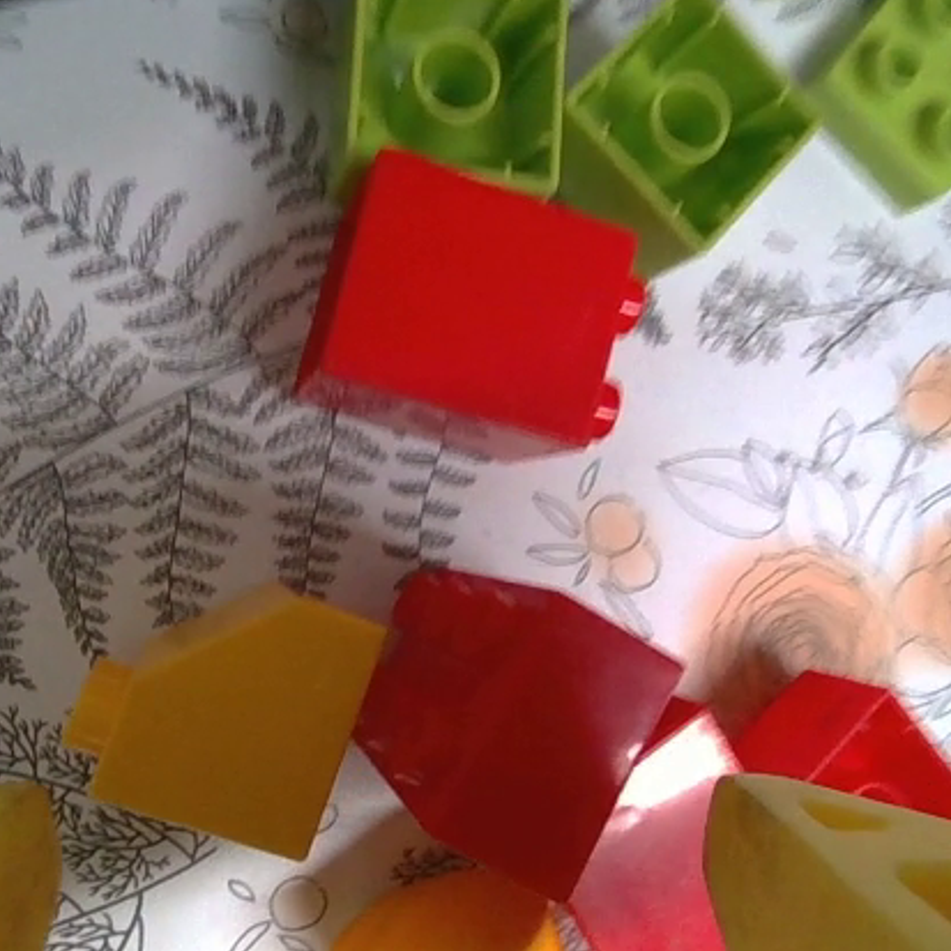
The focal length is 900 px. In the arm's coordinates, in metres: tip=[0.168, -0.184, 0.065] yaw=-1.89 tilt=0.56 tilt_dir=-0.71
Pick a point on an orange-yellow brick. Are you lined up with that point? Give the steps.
Orange-yellow brick: pixel (231, 710)
Spot straight below the gripper: (342, 772)
Gap right in the image ≈ -0.013 m
Gap up in the image ≈ 0.008 m
Image right, in the arm's axes = (cos(yaw), sin(yaw)) = (cos(-1.89), sin(-1.89)) = (-0.314, -0.949)
Image up, in the arm's axes = (-sin(yaw), cos(yaw)) = (0.949, -0.314)
Move = gap right × image right + gap up × image up = -0.013 × (-0.314, -0.949) + 0.008 × (0.949, -0.314) = (0.012, 0.010) m
Target = tip + move = (0.168, -0.184) + (0.012, 0.010) = (0.180, -0.174) m
Length of the move = √(0.012² + 0.010²) = 0.016 m
Lined up (within 0.02 m)? 0.016 < 0.02, so yes
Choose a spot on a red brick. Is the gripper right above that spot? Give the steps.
Red brick: pixel (470, 293)
Spot straight below the gripper: (342, 772)
Gap right in the image ≈ 0.018 m
Gap up in the image ≈ 0.062 m
Image right, in the arm's axes = (cos(yaw), sin(yaw)) = (cos(-1.89), sin(-1.89)) = (-0.314, -0.949)
Image up, in the arm's axes = (-sin(yaw), cos(yaw)) = (0.949, -0.314)
Move = gap right × image right + gap up × image up = 0.018 × (-0.314, -0.949) + 0.062 × (0.949, -0.314) = (0.053, -0.037) m
Target = tip + move = (0.168, -0.184) + (0.053, -0.037) = (0.221, -0.221) m
Length of the move = √(0.053² + (-0.037)²) = 0.065 m
Lined up (within 0.02 m)? 0.065 ≥ 0.02, so no
